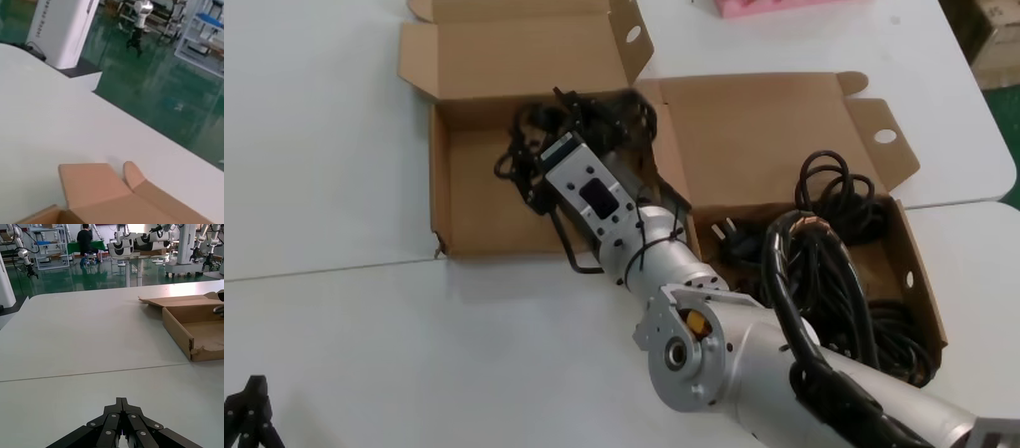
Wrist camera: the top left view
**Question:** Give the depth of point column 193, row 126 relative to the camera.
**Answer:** Looks like 325.4 cm.

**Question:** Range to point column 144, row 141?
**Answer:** The camera is 66.0 cm from point column 144, row 141.

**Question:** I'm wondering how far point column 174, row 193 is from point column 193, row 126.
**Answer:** approx 279.6 cm

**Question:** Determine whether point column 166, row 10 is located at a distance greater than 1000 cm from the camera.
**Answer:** nope

